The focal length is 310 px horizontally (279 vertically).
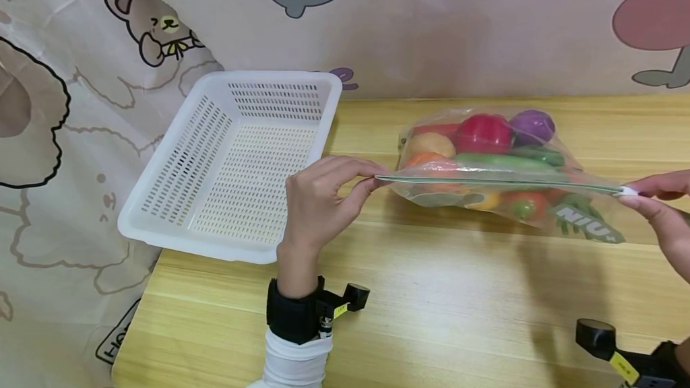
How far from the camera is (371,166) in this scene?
0.926 ft

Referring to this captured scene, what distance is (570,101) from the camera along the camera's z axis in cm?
52.8

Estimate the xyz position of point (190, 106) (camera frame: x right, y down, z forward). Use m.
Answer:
(-0.264, -0.167, 0.520)

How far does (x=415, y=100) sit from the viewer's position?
0.599 metres

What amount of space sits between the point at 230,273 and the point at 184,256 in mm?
91

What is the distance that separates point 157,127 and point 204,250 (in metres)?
0.278

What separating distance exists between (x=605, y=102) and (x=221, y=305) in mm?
692

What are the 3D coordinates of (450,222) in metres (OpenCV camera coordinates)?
(0.156, 0.048, 0.465)

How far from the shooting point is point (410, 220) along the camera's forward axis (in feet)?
1.560

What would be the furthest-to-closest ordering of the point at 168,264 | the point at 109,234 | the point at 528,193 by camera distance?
1. the point at 168,264
2. the point at 109,234
3. the point at 528,193

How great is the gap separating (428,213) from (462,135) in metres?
0.133

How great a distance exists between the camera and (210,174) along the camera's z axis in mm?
555

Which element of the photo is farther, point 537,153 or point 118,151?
point 118,151

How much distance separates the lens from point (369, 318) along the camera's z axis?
0.411 m

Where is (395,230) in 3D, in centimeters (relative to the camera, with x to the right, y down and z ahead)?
(7.5, 6.2, 46.8)

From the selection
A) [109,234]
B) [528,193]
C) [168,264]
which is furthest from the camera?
[168,264]

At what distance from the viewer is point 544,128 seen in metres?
0.433

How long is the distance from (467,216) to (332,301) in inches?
10.21

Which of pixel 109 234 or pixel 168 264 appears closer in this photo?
pixel 109 234

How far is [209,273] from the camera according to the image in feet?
1.566

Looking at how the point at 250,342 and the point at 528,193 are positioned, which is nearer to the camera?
the point at 528,193

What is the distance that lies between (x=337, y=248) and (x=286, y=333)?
0.589 feet

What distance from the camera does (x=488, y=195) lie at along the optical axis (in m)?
0.409
